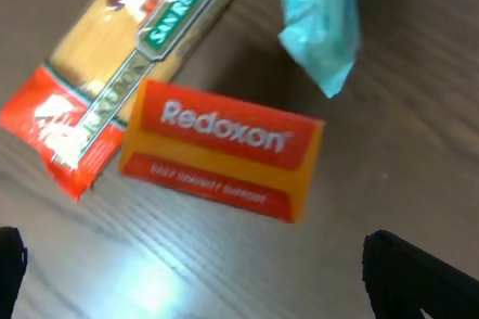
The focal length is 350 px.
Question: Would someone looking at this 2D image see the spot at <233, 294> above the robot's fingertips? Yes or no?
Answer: no

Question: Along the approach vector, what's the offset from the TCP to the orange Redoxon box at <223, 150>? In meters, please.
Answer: 0.036 m

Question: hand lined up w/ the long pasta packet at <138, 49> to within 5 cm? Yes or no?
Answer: yes

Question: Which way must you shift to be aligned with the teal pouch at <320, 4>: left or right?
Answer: right

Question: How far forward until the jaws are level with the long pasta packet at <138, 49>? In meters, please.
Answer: 0.176 m

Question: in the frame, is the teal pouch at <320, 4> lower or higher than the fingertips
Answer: higher

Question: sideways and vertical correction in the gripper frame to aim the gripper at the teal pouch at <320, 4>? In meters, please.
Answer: 0.077 m right, then 0.044 m up

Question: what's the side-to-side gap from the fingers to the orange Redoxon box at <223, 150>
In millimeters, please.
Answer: 12 mm right

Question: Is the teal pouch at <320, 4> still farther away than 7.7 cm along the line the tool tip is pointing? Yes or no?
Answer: yes

